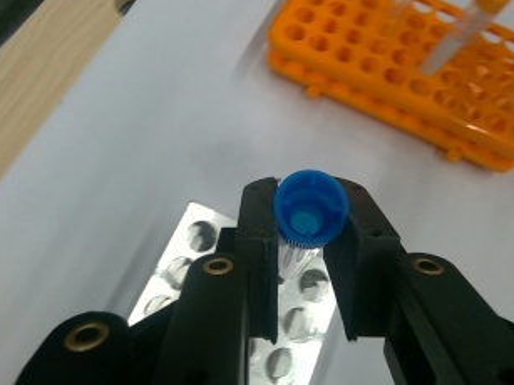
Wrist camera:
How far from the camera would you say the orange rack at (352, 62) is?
It's 30cm away.
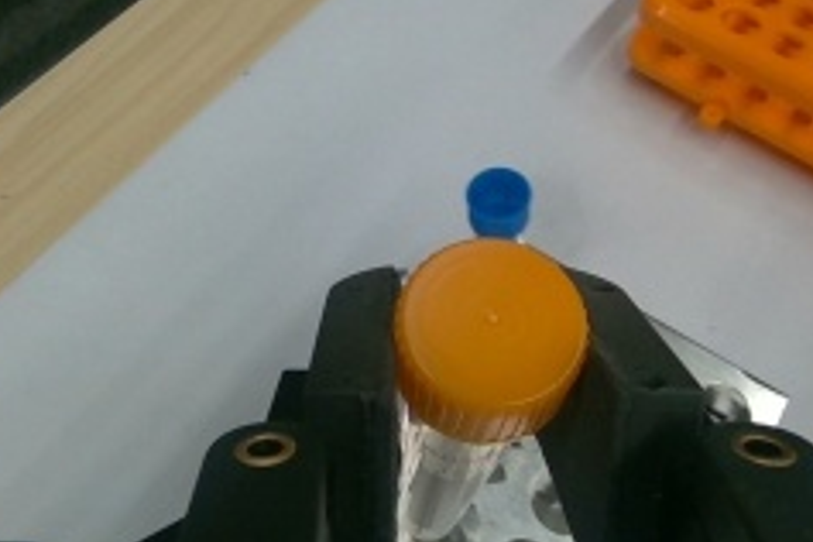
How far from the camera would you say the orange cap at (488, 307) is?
It's 9cm away.
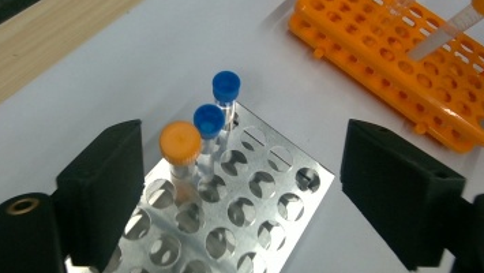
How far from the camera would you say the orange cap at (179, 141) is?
It's 15cm away.
